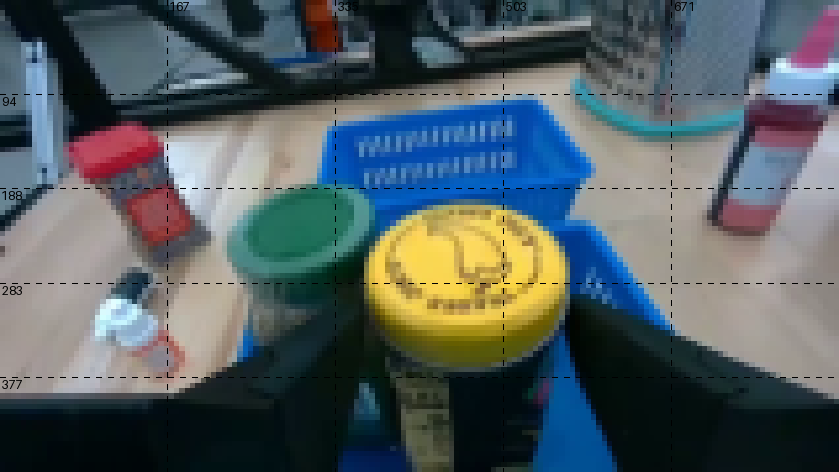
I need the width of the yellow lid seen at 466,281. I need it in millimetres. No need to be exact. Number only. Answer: 45
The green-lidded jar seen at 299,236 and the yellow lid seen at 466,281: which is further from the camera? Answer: green-lidded jar
